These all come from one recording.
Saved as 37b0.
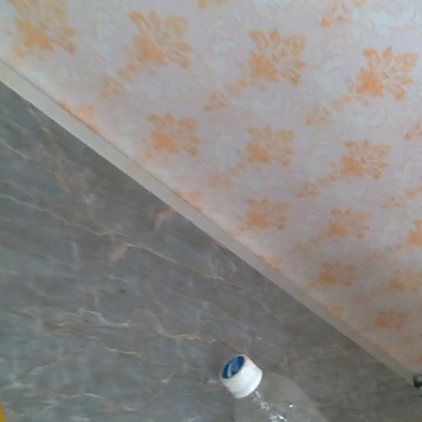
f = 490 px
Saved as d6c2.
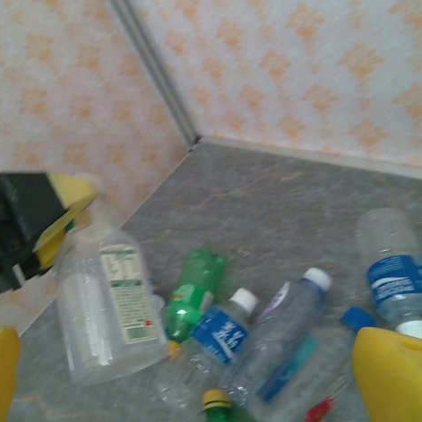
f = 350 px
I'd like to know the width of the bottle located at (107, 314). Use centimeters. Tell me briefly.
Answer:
6.9 cm
